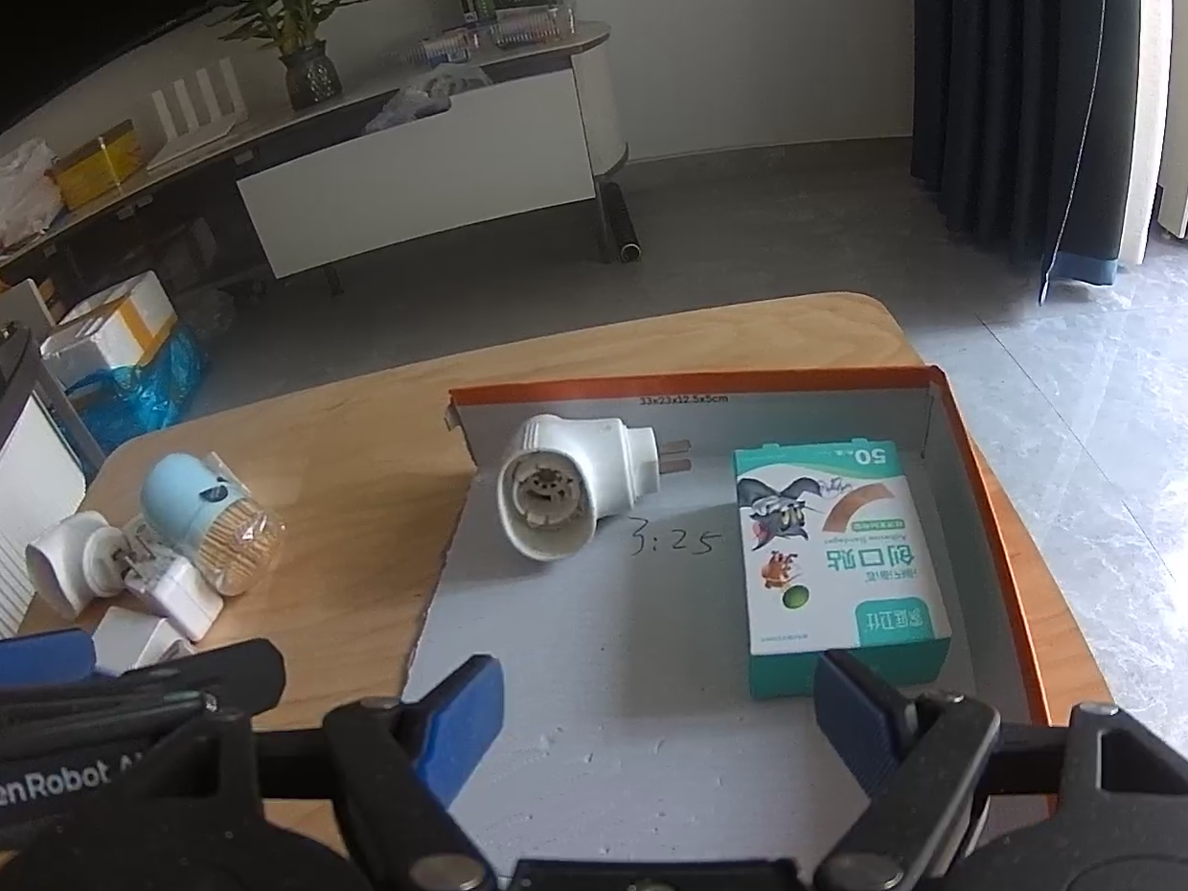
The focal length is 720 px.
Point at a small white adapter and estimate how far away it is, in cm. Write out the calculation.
Location: (568, 473)
Opposite edges: (497, 487), (657, 487)
Size in pixels = 657 - 497 = 160 px
Actual size: about 6.8 cm
Depth = focal length * actual size / size in pixels = 720 * 6.8 / 160 = 30.6 cm
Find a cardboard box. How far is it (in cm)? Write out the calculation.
Location: (834, 551)
Opposite edges: (743, 572), (930, 559)
Size in pixels = sqrt((930 - 743)^2 + (572 - 559)^2) = 187 px
Actual size: about 6.7 cm
Depth = focal length * actual size / size in pixels = 720 * 6.7 / 187 = 25.8 cm
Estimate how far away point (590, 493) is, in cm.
27.5
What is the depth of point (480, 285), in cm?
133.0
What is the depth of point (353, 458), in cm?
38.2
